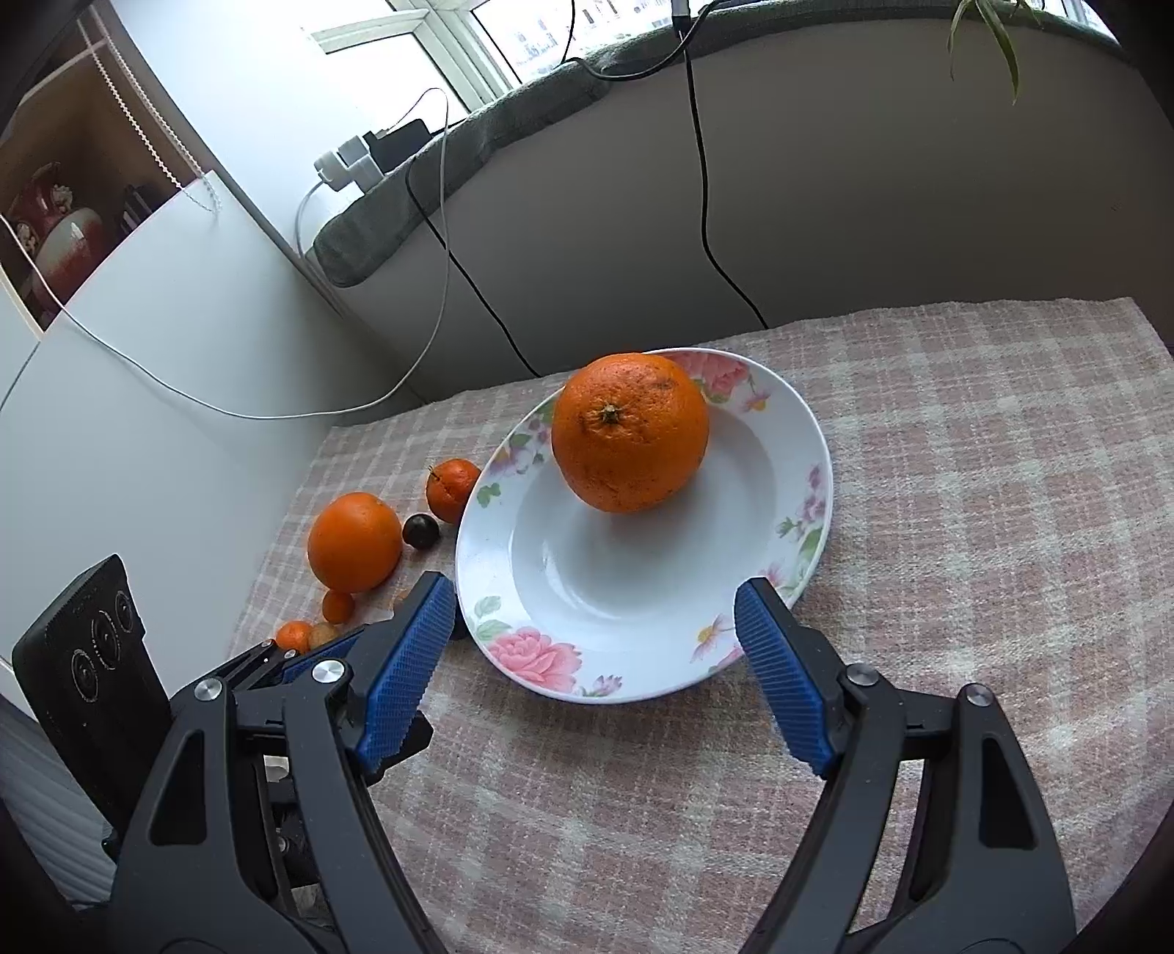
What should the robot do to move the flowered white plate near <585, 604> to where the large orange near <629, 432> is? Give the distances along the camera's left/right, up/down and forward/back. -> 1.8 centimetres to the right, then 7.7 centimetres up, then 2.1 centimetres back
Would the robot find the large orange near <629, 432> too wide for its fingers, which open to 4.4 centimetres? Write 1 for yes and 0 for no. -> 1
